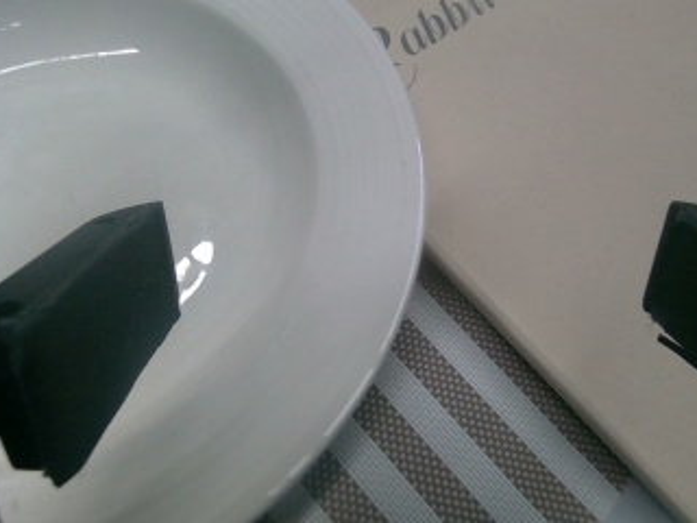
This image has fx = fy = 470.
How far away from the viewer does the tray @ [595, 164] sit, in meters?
Around 0.180 m.

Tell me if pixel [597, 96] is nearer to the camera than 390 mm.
Yes.

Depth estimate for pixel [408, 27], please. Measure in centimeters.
Around 19.8 cm.

